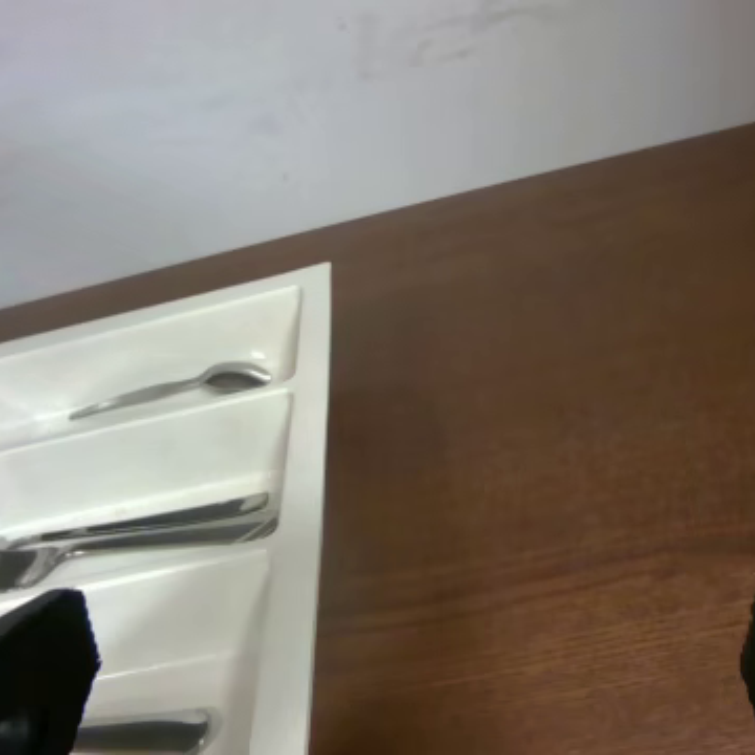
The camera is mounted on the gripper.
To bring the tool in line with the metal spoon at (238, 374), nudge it left.
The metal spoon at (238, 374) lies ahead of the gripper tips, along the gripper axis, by 0.32 m.
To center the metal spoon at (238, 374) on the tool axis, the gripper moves 0.11 m left and 0.11 m down.
